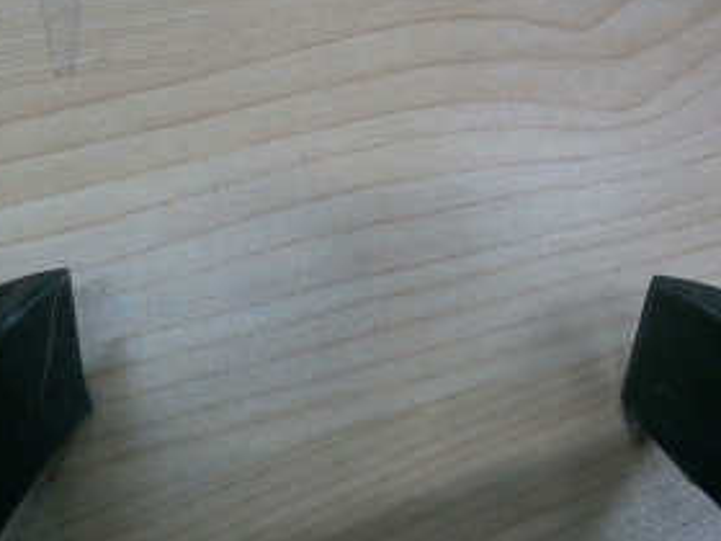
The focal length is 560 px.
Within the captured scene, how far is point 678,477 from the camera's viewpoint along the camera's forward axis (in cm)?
10.0

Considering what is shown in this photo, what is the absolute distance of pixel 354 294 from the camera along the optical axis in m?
0.11

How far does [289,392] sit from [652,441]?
6.4 cm

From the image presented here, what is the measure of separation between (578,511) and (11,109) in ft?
0.46

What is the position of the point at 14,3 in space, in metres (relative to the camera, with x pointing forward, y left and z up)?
(0.130, 0.086, 0.066)

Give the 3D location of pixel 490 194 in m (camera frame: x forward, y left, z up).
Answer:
(0.120, -0.027, 0.016)

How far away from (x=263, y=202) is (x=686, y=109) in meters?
0.10

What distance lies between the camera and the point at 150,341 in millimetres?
100

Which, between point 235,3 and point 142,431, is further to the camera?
point 235,3

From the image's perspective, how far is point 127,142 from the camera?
4.60 inches

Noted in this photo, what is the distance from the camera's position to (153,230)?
0.358 ft

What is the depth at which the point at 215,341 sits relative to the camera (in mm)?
101

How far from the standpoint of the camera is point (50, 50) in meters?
0.12

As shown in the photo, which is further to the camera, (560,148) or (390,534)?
(560,148)

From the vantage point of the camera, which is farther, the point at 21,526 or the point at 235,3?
the point at 235,3

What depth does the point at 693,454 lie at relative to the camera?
0.08 m

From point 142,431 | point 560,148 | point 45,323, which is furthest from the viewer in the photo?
point 560,148

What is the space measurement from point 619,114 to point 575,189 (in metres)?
0.02

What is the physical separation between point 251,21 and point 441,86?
0.159 ft

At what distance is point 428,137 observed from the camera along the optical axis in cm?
12.4

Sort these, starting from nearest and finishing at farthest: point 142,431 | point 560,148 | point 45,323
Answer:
point 45,323
point 142,431
point 560,148

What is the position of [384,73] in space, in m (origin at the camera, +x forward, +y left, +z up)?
(0.131, -0.005, 0.045)
